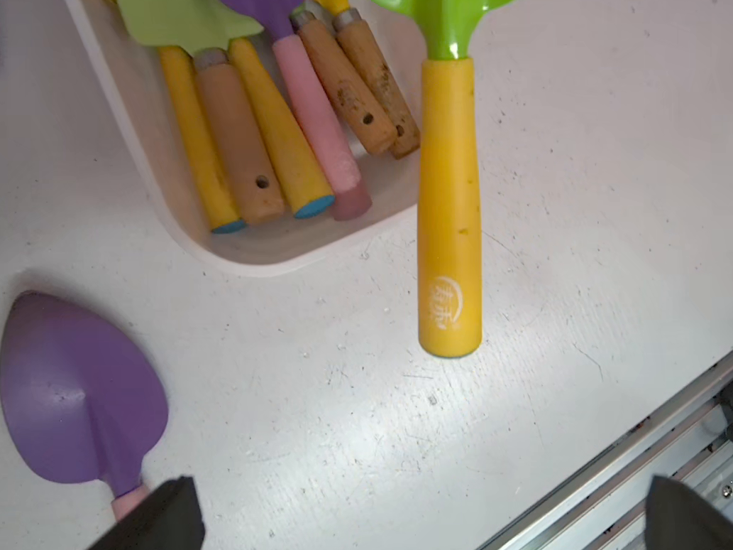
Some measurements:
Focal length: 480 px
If the camera were pointing due north, would the pink handle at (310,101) be east or west of the purple shovel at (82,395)?
1) east
2) west
1) east
If a robot wrongly reported which side of the pink handle the purple shovel is on, what did it report, left or right?
1) left
2) right
2) right
Suppose the wrist-camera picture is spun 180 degrees. Of the pink handle or the purple shovel, which ends up closer to the image's top?
1) the purple shovel
2) the pink handle
1) the purple shovel
If the gripper ignored the item closer to the image's top edge, which of the pink handle or the purple shovel would it pick?
1) the purple shovel
2) the pink handle
1) the purple shovel
